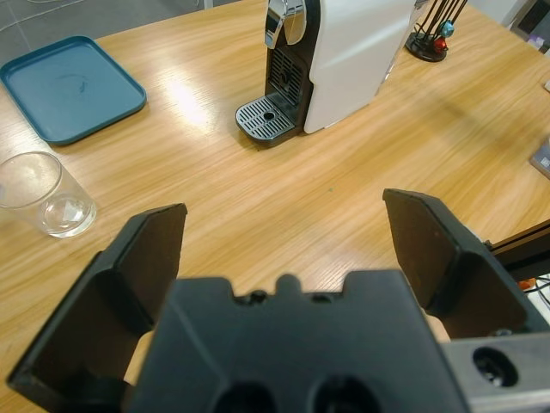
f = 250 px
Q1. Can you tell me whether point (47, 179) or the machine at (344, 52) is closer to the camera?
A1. Point (47, 179) is nearer.

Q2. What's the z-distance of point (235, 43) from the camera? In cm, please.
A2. I'd say 53.6 centimeters.

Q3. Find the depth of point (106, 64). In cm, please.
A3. Estimated at 45.6 centimeters.

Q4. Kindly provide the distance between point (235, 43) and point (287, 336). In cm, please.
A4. approx 63.8 centimeters

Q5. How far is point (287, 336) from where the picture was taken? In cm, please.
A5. About 4.7 centimeters.

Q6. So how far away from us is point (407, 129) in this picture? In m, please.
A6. Estimated at 0.489 meters.

